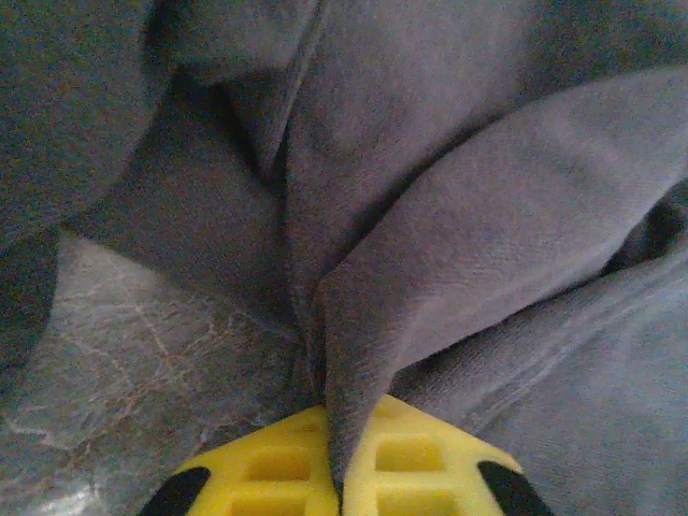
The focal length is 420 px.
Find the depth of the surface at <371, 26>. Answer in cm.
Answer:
About 9.0 cm
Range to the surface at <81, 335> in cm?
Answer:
About 9.1 cm
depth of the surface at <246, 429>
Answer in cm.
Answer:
About 11.7 cm
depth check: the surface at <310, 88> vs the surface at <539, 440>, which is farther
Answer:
The surface at <539, 440>
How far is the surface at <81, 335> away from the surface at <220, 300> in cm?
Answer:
About 3.2 cm
